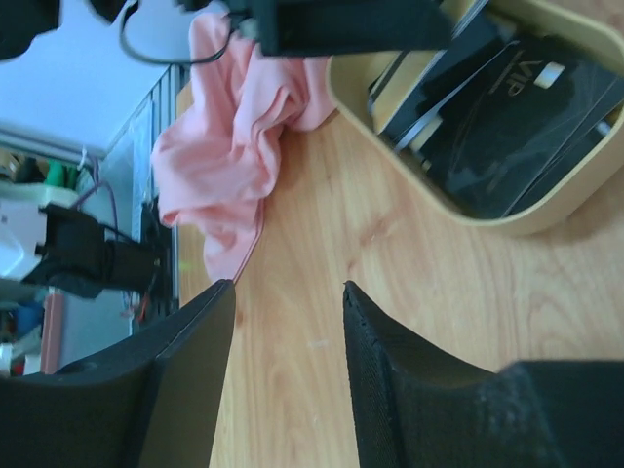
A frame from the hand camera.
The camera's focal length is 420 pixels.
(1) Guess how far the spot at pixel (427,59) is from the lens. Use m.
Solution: About 0.266 m from the camera.
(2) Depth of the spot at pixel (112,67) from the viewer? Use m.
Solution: 0.613 m or so.
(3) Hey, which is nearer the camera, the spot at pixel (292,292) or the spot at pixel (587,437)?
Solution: Should be the spot at pixel (587,437).
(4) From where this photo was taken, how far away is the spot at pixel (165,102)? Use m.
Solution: The spot at pixel (165,102) sits about 0.616 m away.
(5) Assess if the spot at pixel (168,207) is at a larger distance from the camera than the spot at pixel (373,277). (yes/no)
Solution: yes
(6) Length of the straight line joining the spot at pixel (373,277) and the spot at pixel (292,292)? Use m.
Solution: Estimated: 0.084 m.
